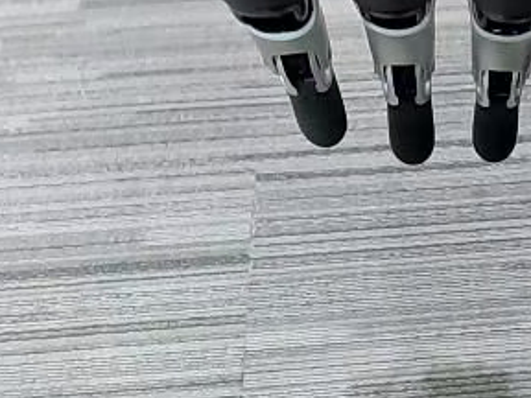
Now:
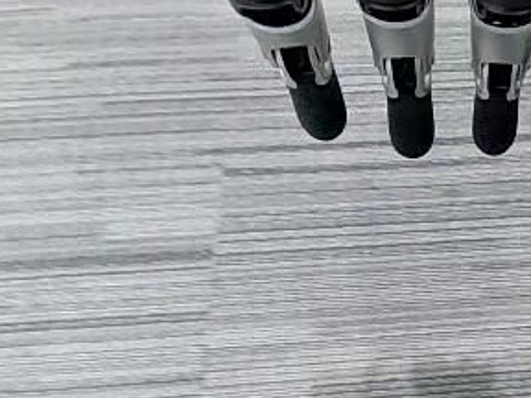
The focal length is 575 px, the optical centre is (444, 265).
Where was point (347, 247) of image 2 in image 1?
[378, 249]
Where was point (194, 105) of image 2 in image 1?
[226, 113]
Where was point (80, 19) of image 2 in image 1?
[113, 30]
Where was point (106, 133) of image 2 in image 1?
[141, 142]
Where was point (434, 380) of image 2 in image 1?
[468, 379]
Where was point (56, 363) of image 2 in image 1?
[101, 368]
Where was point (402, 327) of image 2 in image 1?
[436, 327]
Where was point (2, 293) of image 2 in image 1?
[47, 300]
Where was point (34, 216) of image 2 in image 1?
[75, 224]
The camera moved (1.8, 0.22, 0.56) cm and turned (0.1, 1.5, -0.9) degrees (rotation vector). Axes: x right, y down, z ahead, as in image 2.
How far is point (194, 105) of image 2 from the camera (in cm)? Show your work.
Match in image 1: (226, 113)
Lens distortion: small
With the camera's turn undone = (226, 113) rotated by (-0.1, -1.5, 0.9) degrees = (211, 109)
Disparity in x = 211 - 194 = 17 px
Pixels from centre = 211 - 444 = -233 px
Depth = (focal length * move right - pixels from centre * move ahead) / disparity = (575 * 1.8 - (-233) * 0.56) / 17 = (1035 - (-130.48)) / 17 = 1165.48 / 17 = 68.6 cm
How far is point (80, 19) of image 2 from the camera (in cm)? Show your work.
Match in image 1: (113, 30)
Lens distortion: small
With the camera's turn undone = (113, 30) rotated by (-0.1, -1.5, 0.9) degrees = (97, 22)
Disparity in x = 97 - 80 = 17 px
Pixels from centre = 97 - 444 = -347 px
Depth = (focal length * move right - pixels from centre * move ahead) / disparity = (575 * 1.8 - (-347) * 0.56) / 17 = (1035 - (-194.32)) / 17 = 1229.32 / 17 = 72.3 cm
